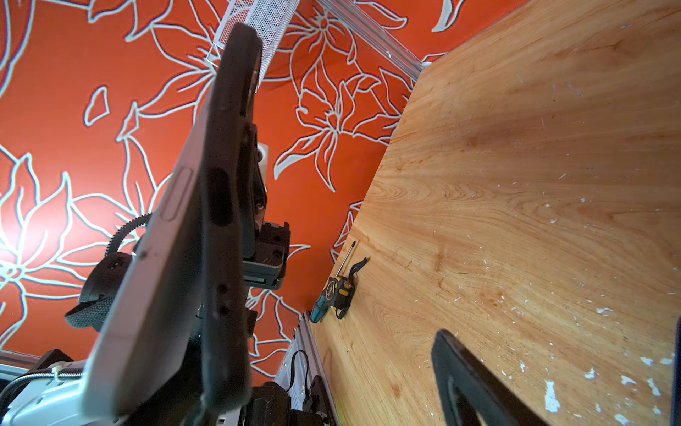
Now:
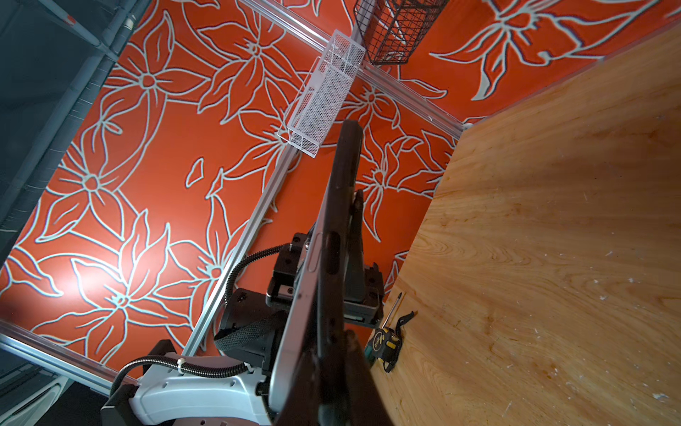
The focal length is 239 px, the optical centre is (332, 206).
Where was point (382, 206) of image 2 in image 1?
[336, 153]
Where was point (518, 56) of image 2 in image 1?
out of view
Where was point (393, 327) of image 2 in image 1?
[346, 275]
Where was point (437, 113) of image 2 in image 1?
[396, 48]
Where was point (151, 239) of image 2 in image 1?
[43, 193]
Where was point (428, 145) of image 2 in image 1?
[386, 86]
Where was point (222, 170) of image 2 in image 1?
[136, 105]
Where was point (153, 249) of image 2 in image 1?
[47, 205]
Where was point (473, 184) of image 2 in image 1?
[429, 123]
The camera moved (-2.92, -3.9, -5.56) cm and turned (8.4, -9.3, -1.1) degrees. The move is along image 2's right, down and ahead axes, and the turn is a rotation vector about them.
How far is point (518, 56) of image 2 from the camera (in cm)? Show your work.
Match in image 1: out of view, so can't triangulate
Estimated depth ≈ 47.2 cm
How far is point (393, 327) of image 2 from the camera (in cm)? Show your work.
Match in image 1: (346, 275)
Lens distortion: small, but non-square pixels can throw off triangulation
Estimated depth ≈ 56.9 cm
